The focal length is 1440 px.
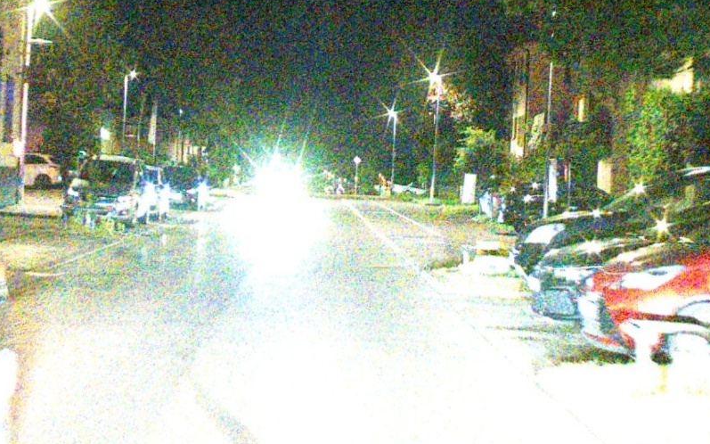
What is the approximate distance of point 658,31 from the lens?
775 inches

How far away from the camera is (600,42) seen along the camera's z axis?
68.3 ft

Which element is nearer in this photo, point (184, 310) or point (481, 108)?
point (184, 310)

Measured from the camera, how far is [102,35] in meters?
31.4

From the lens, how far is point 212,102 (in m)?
59.9

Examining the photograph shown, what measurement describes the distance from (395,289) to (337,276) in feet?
6.95

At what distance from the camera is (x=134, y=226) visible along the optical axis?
114 feet

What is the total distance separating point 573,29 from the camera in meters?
22.1

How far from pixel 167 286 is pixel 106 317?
4.09 metres

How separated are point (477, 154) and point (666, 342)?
60565mm

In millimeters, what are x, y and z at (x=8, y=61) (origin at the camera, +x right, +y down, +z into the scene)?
(-9737, -4313, 40382)

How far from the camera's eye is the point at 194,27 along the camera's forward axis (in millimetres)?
60530

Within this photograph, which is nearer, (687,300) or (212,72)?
(687,300)

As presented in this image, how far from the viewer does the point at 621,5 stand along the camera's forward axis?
19.7m

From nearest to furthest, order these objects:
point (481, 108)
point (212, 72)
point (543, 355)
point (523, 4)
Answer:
point (543, 355), point (523, 4), point (212, 72), point (481, 108)

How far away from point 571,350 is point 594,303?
0.93 metres

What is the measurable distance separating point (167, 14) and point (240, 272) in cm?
3995

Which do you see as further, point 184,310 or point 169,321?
point 184,310

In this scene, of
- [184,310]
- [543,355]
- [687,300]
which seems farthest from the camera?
[184,310]

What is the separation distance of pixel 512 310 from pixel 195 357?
19.1 ft

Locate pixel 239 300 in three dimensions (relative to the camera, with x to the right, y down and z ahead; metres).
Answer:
(-1.39, 0.90, 17.32)

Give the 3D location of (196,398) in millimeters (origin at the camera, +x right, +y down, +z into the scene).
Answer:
(-1069, 1140, 9766)

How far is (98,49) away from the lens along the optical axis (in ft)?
103
